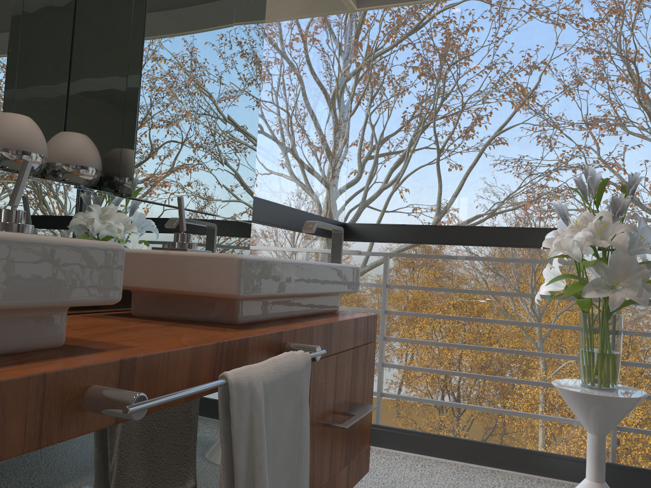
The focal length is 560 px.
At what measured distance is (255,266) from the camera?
45.3 inches

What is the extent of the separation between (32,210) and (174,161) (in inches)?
17.8

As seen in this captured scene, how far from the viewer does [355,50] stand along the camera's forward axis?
12.5 meters

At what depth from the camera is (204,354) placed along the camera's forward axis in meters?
0.89

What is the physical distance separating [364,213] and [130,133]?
4001 millimetres

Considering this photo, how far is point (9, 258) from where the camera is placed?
629 mm

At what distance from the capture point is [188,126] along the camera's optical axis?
1.56 metres

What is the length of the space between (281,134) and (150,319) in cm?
1533

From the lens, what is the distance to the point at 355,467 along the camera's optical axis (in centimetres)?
161

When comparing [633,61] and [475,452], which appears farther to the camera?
[633,61]

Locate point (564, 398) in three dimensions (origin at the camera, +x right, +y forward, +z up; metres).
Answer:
(0.84, 1.98, -0.56)

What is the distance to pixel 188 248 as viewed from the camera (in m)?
1.19

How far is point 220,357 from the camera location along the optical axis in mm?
928

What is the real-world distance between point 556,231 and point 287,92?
282 centimetres

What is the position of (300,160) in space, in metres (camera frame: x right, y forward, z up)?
(-0.57, 12.76, 1.77)

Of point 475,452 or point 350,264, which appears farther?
point 350,264

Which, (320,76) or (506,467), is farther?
(320,76)

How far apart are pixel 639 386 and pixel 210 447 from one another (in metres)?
34.2

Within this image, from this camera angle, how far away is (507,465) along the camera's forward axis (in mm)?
2496

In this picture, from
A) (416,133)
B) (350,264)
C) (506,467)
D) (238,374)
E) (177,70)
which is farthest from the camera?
(416,133)

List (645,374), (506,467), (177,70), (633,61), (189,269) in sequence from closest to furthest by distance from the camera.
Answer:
(189,269) → (177,70) → (506,467) → (633,61) → (645,374)

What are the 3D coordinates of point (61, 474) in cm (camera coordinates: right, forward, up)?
(-32, 69, -29)

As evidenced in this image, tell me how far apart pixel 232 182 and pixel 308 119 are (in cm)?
290
